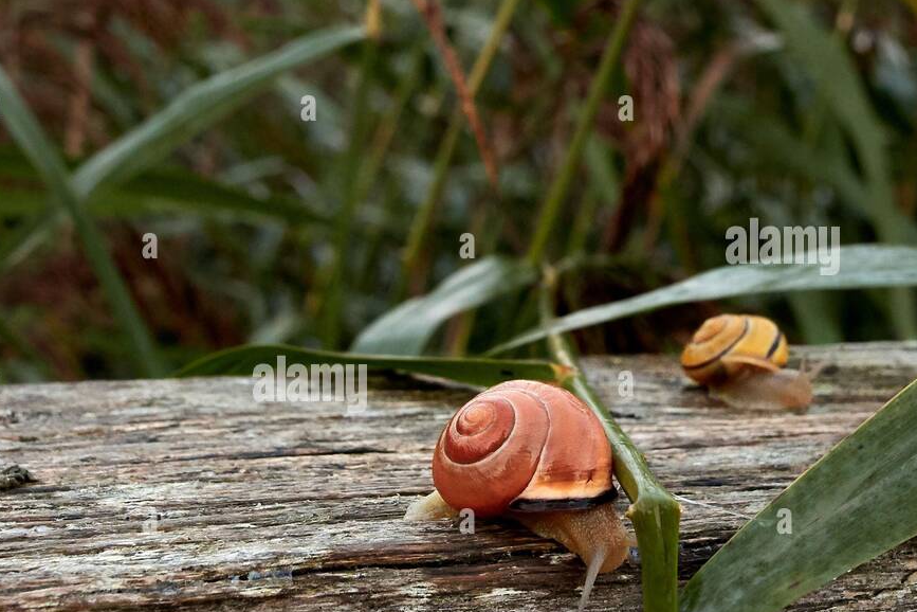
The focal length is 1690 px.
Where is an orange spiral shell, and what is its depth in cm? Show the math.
Pixel: (524, 451)
Endpoints: (434, 455), (610, 449)
Apparent size = √((610 - 434)² + (455 - 449)²) = 176 px
Real size ≈ 1.9 cm
Depth = focal length · real size / apparent size = 1690 · 1.9 / 176 = 18.2 cm
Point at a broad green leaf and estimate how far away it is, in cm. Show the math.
Pixel: (380, 362)
Endpoints: (182, 367), (570, 371)
Apparent size = √((570 - 182)² + (371 - 367)²) = 388 px
Real size ≈ 5.0 cm
Depth = focal length · real size / apparent size = 1690 · 5.0 / 388 = 21.8 cm
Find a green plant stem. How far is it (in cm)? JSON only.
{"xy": [655, 592], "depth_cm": 15.5}
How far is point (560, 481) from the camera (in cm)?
17.5
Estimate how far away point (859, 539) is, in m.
0.16
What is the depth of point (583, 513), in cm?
17.6
